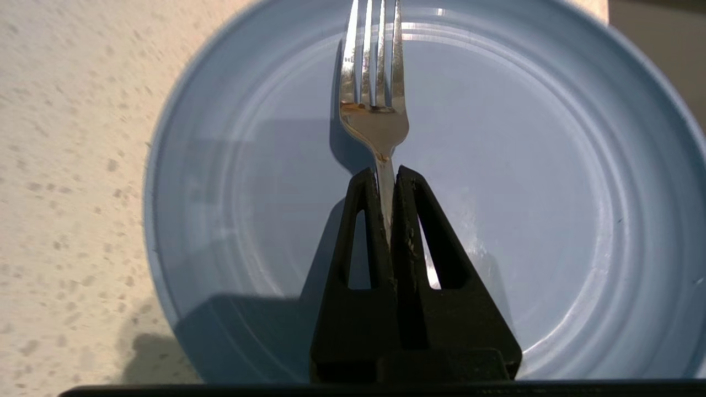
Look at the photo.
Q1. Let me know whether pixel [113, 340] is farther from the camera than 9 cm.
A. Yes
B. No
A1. A

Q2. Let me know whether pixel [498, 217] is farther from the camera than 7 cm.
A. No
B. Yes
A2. B

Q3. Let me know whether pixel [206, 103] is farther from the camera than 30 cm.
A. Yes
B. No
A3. B

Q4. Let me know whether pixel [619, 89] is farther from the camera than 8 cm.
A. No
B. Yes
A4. B

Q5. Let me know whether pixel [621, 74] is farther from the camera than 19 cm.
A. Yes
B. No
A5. B

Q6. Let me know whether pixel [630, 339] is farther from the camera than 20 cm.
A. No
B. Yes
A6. A

